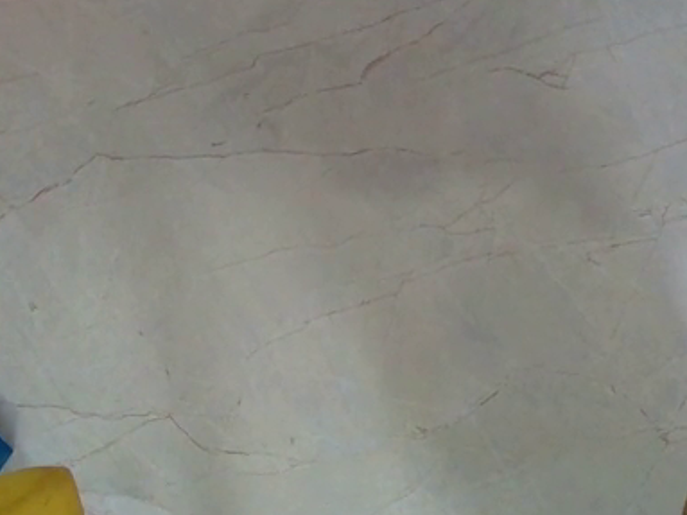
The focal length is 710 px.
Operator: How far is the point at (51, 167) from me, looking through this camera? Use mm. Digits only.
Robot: 234
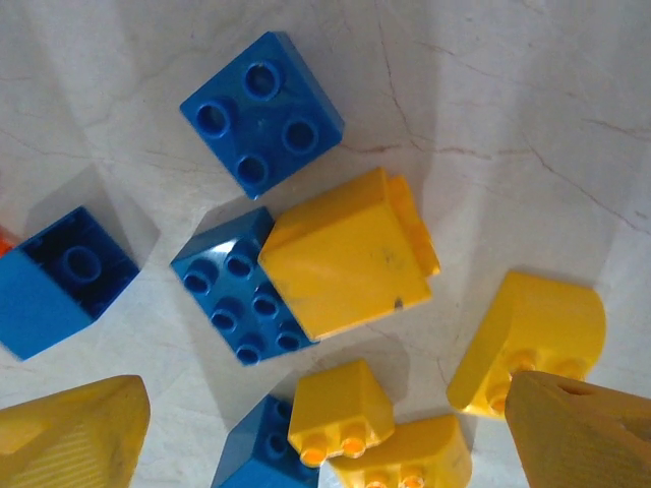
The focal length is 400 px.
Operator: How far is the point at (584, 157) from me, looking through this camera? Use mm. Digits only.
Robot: 119
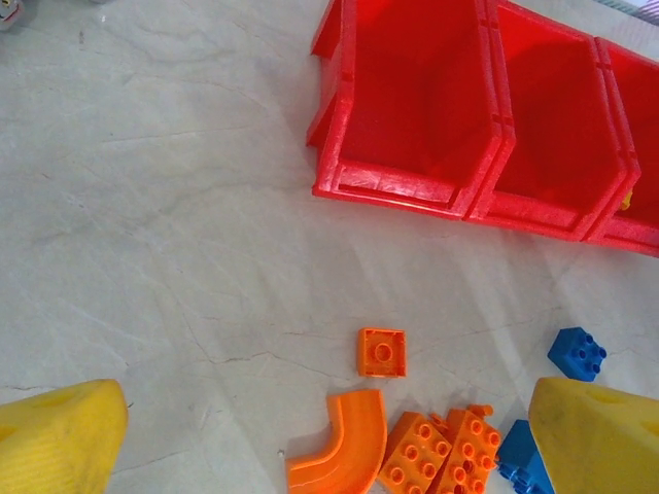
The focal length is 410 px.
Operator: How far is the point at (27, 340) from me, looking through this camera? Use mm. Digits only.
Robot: 218
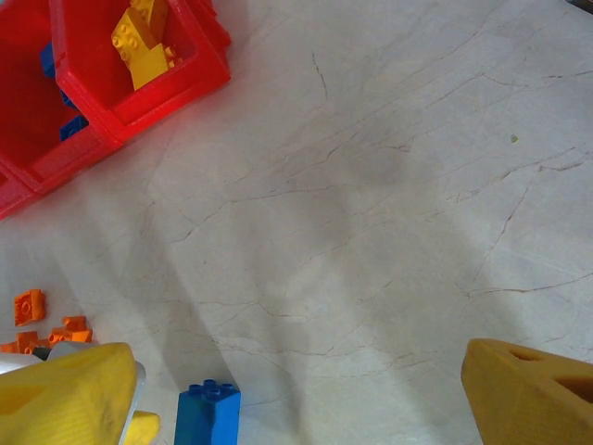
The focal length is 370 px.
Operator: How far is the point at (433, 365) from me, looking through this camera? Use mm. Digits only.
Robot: 216
